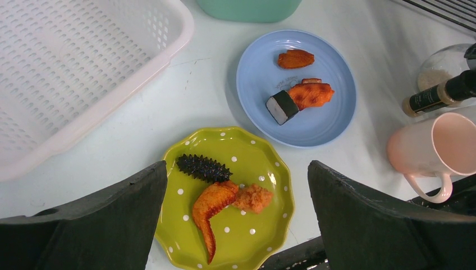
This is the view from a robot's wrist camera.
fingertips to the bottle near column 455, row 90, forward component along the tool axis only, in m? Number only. 0.191
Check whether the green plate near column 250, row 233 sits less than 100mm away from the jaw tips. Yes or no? no
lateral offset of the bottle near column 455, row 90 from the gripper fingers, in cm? right by 31.5
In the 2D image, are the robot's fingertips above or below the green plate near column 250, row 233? above
